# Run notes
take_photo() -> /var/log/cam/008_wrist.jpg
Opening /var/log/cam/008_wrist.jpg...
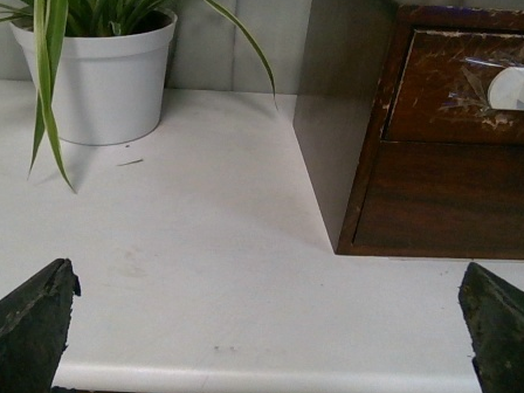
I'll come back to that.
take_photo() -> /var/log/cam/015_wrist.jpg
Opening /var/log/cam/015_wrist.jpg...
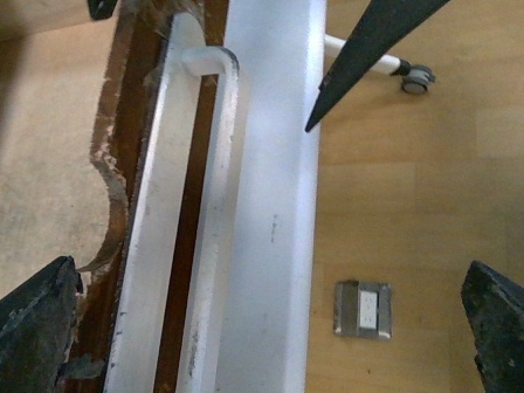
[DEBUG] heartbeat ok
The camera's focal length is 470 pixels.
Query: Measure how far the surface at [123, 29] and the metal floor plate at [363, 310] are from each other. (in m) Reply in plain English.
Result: The direct distance between the surface at [123, 29] and the metal floor plate at [363, 310] works out to 0.928 m.
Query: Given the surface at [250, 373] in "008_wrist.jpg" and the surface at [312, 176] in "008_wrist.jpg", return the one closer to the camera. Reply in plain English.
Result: Looking at the surface at [250, 373] in "008_wrist.jpg" and the surface at [312, 176] in "008_wrist.jpg", the camera sits closer to the surface at [250, 373] in "008_wrist.jpg".
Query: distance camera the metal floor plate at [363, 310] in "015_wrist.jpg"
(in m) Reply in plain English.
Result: The metal floor plate at [363, 310] in "015_wrist.jpg" sits 1.009 m from the camera.
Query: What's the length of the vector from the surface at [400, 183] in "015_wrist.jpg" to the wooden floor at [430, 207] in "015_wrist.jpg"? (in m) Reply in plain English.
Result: The vector from the surface at [400, 183] in "015_wrist.jpg" to the wooden floor at [430, 207] in "015_wrist.jpg" has a length of 0.084 m.
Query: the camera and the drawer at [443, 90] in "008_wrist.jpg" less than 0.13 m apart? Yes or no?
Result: No.
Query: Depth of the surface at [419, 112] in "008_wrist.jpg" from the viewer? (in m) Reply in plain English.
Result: The range from the camera to the surface at [419, 112] in "008_wrist.jpg" is 0.330 m.
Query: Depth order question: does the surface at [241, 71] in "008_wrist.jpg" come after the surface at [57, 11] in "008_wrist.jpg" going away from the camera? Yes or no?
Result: Yes.
